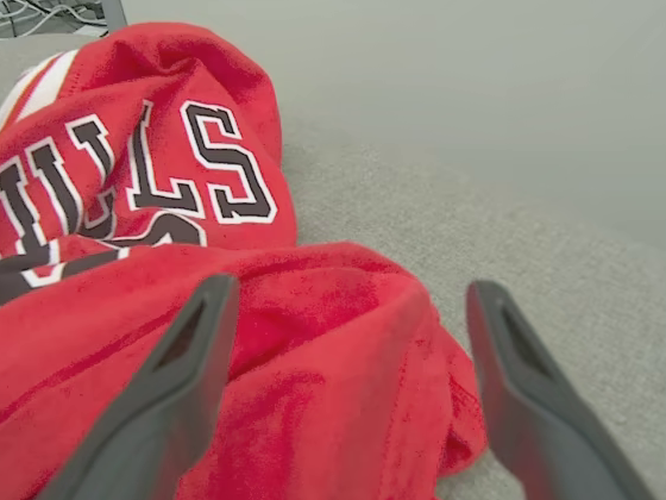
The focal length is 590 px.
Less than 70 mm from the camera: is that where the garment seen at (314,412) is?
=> Nope
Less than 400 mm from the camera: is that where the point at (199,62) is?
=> Yep
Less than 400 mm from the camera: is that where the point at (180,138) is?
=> Yep
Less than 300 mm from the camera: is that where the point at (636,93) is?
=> Nope
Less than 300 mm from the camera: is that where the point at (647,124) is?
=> Nope
